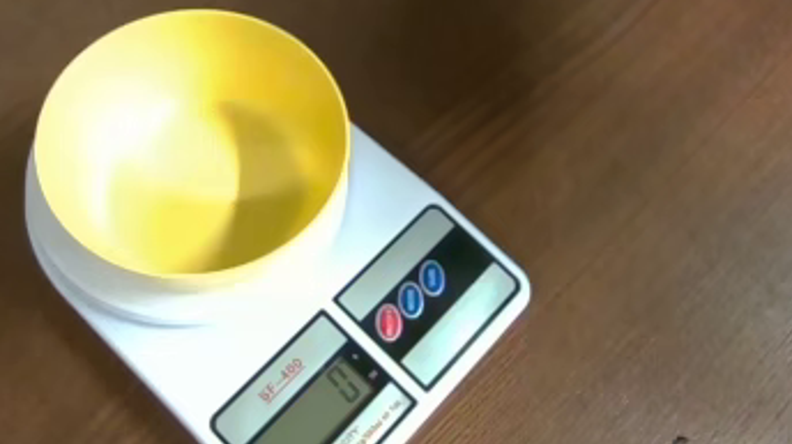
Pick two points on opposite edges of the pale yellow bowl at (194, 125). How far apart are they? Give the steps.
Actual span ≈ 12.0 cm
Edge pixels: (35, 149), (348, 149)
Span in the image = 348 - 35 = 313 px
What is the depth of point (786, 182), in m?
0.38
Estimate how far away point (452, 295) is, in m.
0.33
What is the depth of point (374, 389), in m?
0.31
